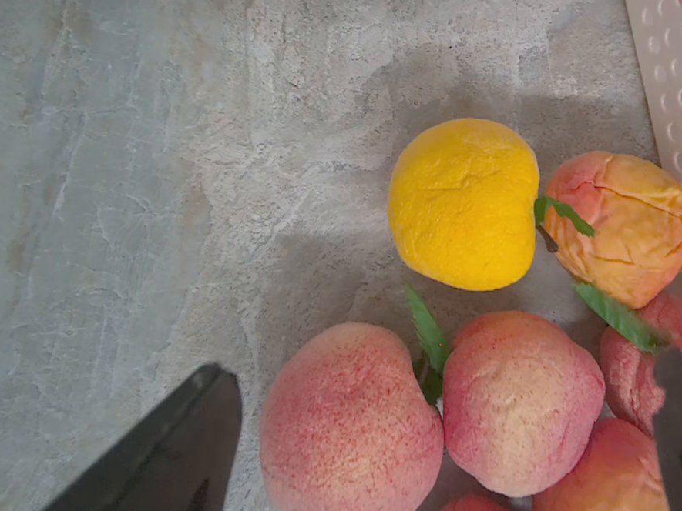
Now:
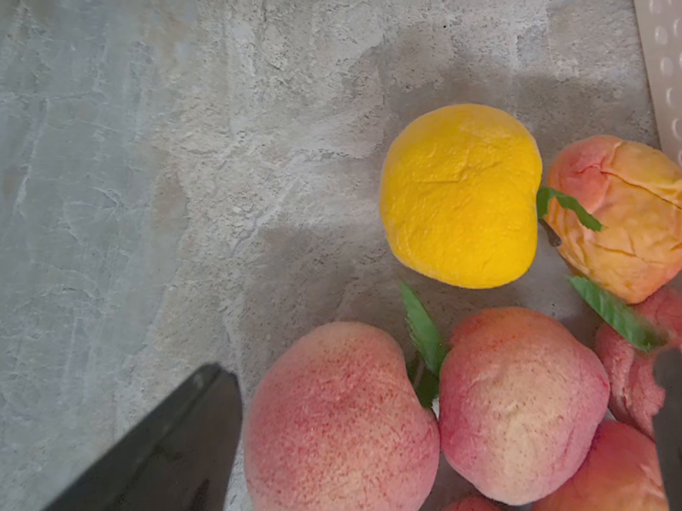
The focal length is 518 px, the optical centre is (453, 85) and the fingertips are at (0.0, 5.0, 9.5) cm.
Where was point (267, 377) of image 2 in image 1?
[283, 372]
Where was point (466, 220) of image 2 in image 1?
[468, 224]
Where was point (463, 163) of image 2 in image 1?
[465, 172]
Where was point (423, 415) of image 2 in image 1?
[427, 410]
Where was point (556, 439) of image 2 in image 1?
[552, 431]
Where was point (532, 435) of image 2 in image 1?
[529, 427]
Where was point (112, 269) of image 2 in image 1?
[140, 271]
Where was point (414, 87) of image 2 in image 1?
[422, 104]
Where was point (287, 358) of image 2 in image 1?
[301, 354]
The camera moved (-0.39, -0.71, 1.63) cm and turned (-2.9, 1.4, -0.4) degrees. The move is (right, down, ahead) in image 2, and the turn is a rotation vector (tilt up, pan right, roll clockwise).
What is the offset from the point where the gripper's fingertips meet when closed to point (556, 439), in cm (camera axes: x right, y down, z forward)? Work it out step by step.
Match in image 1: (552, 431)
Lens distortion: small
With the camera's turn undone = (552, 431) rotated by (2.9, -1.4, 0.4) degrees = (534, 394)
Disparity in y = 394 - 439 = -45 px
Pixels from centre = 394 - 85 = 309 px
Depth = (focal length · move down - pixels from centre · move ahead) / disparity = (518 · (-0.71) - 309 · 1.63) / (-45) = (-367.78 - 503.67) / (-45) = -871.45 / (-45) = 19.4 cm
Right of the camera ≈ 3.9 cm
Down from the camera ≈ 12.4 cm
From the fingertips = (right, down, depth) - fingertips = (3.9, 12.4, 19.4) - (0.0, 5.0, 9.5) = (3.9, 7.4, 9.9) cm
Between the fingers? no
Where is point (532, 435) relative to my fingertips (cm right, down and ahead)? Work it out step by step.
Match in image 1: (529, 427)
Lens distortion: small
With the camera's turn undone = (529, 427) rotated by (2.9, -1.4, 0.4) degrees = (512, 390)
Disparity in y = 390 - 435 = -45 px
Pixels from centre = 390 - 85 = 305 px
Depth = (focal length · move down - pixels from centre · move ahead) / disparity = (518 · (-0.71) - 305 · 1.63) / (-45) = (-367.78 - 497.15) / (-45) = -864.93 / (-45) = 19.2 cm
Right of the camera ≈ 3.0 cm
Down from the camera ≈ 12.2 cm
From the fingertips = (right, down, depth) - fingertips = (3.0, 12.2, 19.2) - (0.0, 5.0, 9.5) = (3.0, 7.2, 9.7) cm
Between the fingers? no
